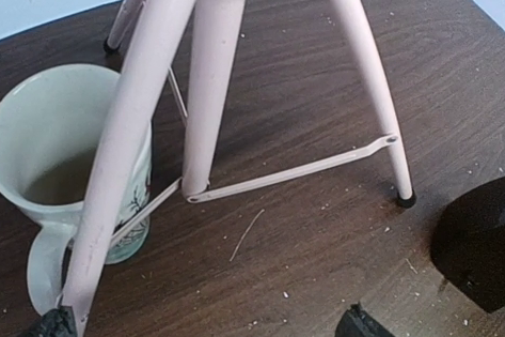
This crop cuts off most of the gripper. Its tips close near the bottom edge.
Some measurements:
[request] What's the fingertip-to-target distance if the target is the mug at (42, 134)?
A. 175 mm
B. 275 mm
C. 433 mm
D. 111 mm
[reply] A
